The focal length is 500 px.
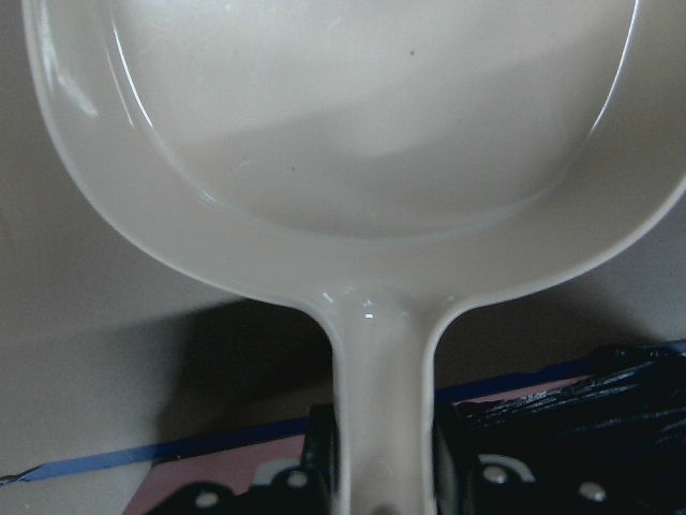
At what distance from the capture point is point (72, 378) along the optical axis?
0.255 metres

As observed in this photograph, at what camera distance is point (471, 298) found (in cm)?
15.3

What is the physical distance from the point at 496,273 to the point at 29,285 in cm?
21.6

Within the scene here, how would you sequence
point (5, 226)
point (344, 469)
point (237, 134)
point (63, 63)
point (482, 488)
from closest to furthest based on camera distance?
point (482, 488), point (344, 469), point (63, 63), point (237, 134), point (5, 226)

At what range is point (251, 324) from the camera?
249mm

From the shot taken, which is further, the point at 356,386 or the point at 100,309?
the point at 100,309

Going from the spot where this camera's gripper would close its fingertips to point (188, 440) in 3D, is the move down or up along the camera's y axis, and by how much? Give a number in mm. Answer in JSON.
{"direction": "down", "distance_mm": 40}

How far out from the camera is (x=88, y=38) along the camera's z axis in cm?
18.6

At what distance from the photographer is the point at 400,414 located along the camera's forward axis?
14.3 cm

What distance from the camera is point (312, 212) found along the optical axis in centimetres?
21.0

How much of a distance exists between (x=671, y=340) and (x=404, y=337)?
186 mm

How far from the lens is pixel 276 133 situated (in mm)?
205

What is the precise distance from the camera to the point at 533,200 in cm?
20.9

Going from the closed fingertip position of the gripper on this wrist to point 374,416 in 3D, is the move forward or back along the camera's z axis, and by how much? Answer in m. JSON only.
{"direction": "back", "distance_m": 0.018}

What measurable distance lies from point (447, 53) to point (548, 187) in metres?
0.069

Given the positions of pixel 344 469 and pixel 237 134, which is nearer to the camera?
pixel 344 469

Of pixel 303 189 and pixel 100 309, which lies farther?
pixel 100 309

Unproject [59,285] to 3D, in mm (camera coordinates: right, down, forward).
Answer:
(-138, 14, 240)

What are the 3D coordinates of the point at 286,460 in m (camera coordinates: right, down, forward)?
(-0.014, 0.049, 0.121)

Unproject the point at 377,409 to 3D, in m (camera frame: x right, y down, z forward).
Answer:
(0.009, 0.043, 0.143)

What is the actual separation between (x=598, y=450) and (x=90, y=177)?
23.1 centimetres

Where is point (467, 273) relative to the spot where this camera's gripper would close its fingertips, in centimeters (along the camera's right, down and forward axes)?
(3.0, -5.2, 1.0)

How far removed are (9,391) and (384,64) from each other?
246 millimetres

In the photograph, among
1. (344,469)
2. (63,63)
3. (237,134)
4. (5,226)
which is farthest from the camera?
(5,226)

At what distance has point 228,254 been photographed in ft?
0.582

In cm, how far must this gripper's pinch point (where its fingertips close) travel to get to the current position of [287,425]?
11.7

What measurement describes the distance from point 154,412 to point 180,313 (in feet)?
0.195
